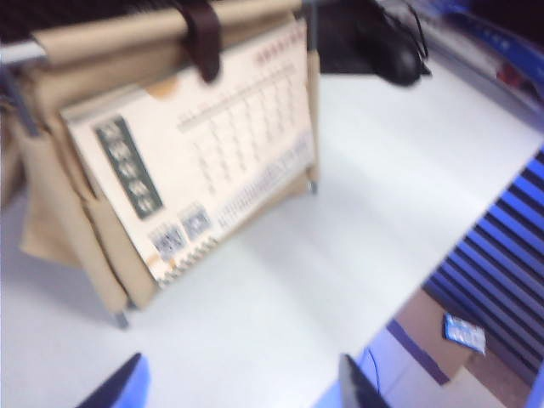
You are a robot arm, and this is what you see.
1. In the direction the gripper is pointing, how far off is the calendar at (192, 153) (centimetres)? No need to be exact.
15 centimetres.
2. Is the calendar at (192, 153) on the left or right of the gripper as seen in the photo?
Left.
